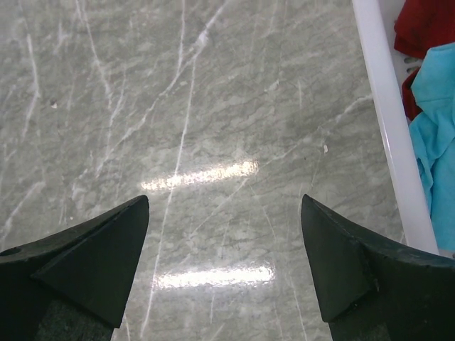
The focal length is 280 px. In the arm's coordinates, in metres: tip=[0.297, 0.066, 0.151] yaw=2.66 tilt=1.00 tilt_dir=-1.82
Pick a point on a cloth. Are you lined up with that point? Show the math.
Cloth: pixel (431, 129)
Going straight down, the gripper lands at: (277, 197)
Offset right in the picture ≈ 0.126 m
Offset up in the picture ≈ 0.053 m
Picture right, in the arm's axes = (cos(yaw), sin(yaw)) = (cos(2.66), sin(2.66)) = (-0.886, 0.463)
Picture up, in the arm's axes = (-sin(yaw), cos(yaw)) = (-0.463, -0.886)
Move = offset right × picture right + offset up × picture up = 0.126 × (-0.886, 0.463) + 0.053 × (-0.463, -0.886) = (-0.136, 0.011) m
Target = tip + move = (0.297, 0.066) + (-0.136, 0.011) = (0.161, 0.077) m
Distance to move = √((-0.136)² + 0.011²) = 0.136 m
Lined up (within 0.02 m)? 0.136 ≥ 0.02, so no
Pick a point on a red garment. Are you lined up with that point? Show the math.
Red garment: pixel (425, 21)
Going straight down, the gripper lands at: (277, 197)
Offset right in the picture ≈ 0.130 m
Offset up in the picture ≈ 0.147 m
Picture right, in the arm's axes = (cos(yaw), sin(yaw)) = (cos(2.66), sin(2.66)) = (-0.886, 0.463)
Picture up, in the arm's axes = (-sin(yaw), cos(yaw)) = (-0.463, -0.886)
Move = offset right × picture right + offset up × picture up = 0.130 × (-0.886, 0.463) + 0.147 × (-0.463, -0.886) = (-0.183, -0.070) m
Target = tip + move = (0.297, 0.066) + (-0.183, -0.070) = (0.114, -0.004) m
Distance to move = √((-0.183)² + (-0.070)²) = 0.196 m
Lined up (within 0.02 m)? 0.196 ≥ 0.02, so no
